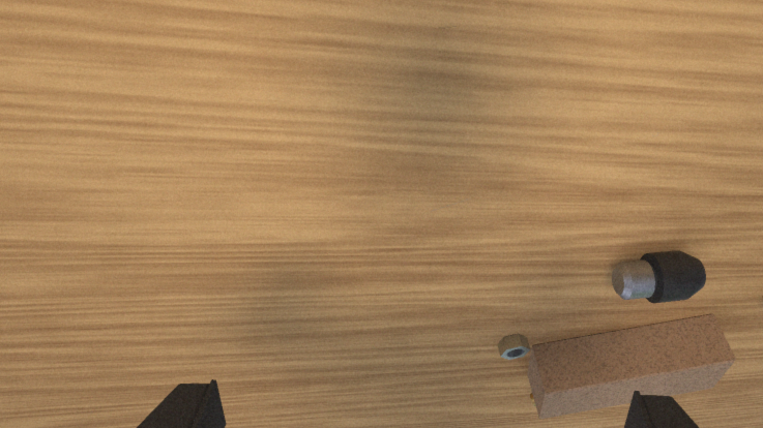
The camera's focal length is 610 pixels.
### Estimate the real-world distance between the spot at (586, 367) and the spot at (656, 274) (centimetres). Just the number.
7.6

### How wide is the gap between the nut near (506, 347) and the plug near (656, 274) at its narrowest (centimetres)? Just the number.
5.9

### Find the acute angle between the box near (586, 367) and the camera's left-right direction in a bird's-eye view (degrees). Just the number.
7

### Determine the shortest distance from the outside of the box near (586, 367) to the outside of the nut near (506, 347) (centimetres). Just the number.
0.7

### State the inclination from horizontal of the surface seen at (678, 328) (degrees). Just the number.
90

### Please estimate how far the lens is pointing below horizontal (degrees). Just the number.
37

